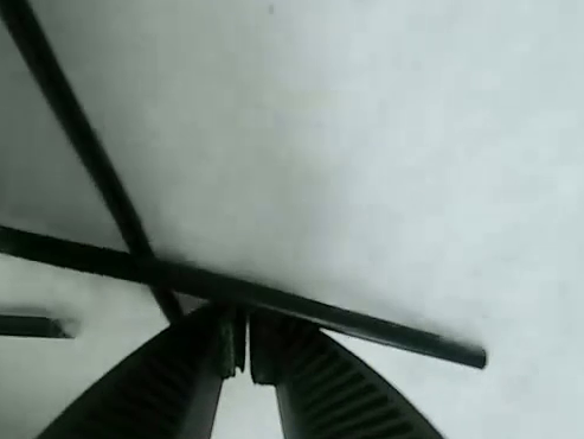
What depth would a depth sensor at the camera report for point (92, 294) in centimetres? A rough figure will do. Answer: As far as I can tell, point (92, 294) is 12 centimeters from the camera.
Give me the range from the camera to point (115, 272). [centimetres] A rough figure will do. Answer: The image puts point (115, 272) at a depth of 12 centimeters.
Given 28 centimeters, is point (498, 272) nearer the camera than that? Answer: yes
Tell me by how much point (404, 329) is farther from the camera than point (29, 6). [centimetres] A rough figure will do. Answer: Depth-wise, point (404, 329) exceeds point (29, 6) by 4 centimeters.
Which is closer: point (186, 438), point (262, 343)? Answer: Of point (186, 438) and point (262, 343), the shallower in depth is point (186, 438).
